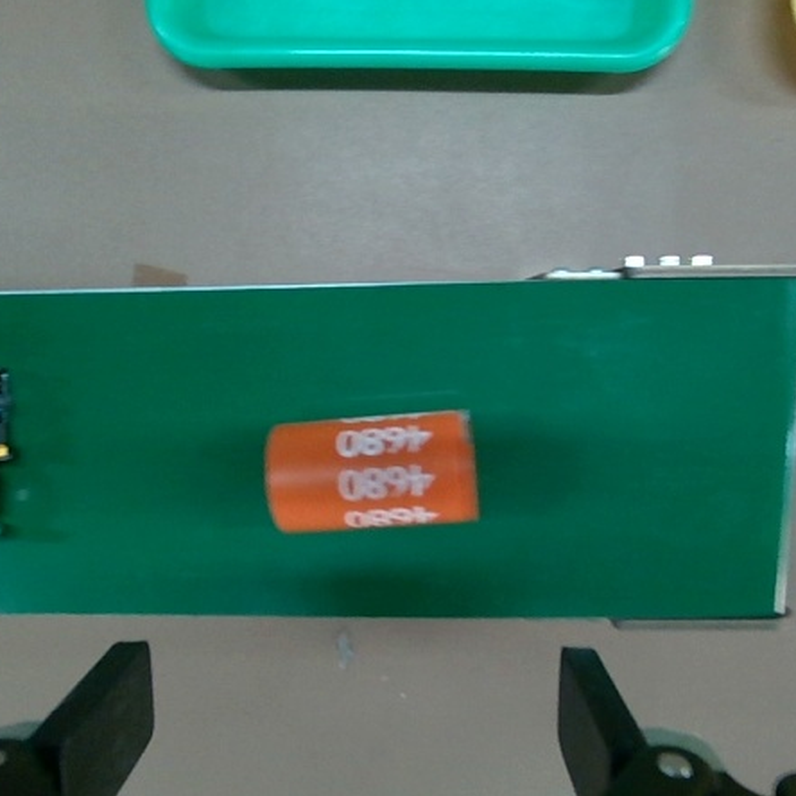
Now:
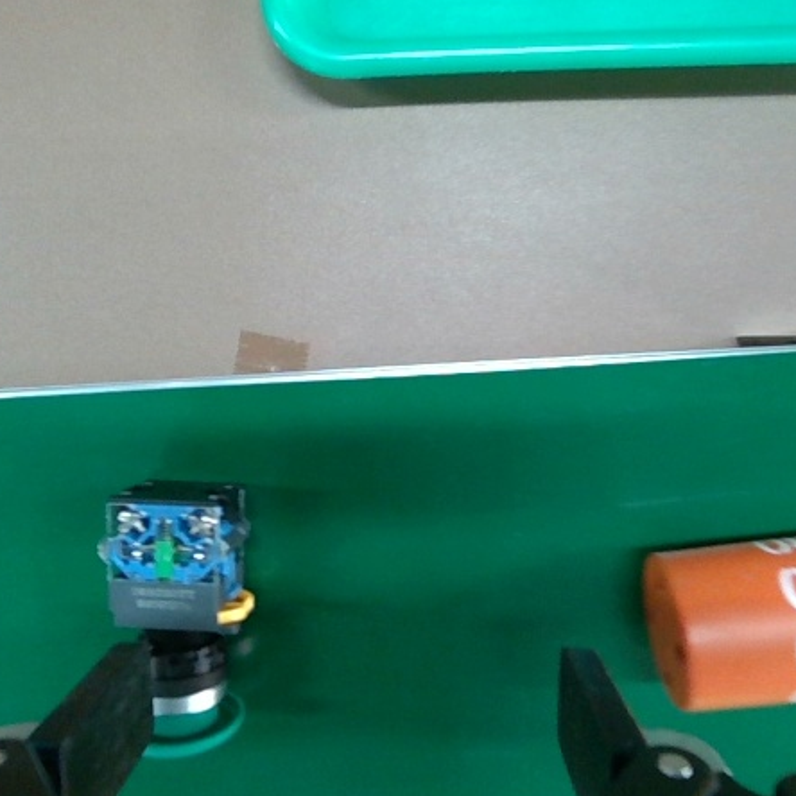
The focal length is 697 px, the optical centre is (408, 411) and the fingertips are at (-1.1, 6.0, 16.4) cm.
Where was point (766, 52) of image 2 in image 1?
[524, 63]
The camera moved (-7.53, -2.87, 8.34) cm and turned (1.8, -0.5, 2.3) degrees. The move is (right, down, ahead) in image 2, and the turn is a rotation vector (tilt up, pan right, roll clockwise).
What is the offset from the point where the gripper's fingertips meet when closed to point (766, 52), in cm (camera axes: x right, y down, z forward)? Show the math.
Same point in image 1: (524, 63)
Lens distortion: small
With the camera's turn undone = (524, 63) rotated by (-1.8, 0.5, -2.3) degrees = (515, 85)
Disparity in x = 515 - 766 = -251 px
Pixels from centre = 515 - 408 = 107 px
Depth = (focal length * move right - pixels from centre * move ahead) / disparity = (697 * (-7.53) - 107 * 8.34) / (-251) = (-5248.41 - 892.38) / (-251) = -6140.79 / (-251) = 24.5 cm
Right of the camera: about 12.8 cm
Down from the camera: about -12.8 cm
From the fingertips = (right, down, depth) - fingertips = (12.8, -12.8, 24.5) - (-1.1, 6.0, 16.4) = (13.9, -18.8, 8.1) cm
Between the fingers? no
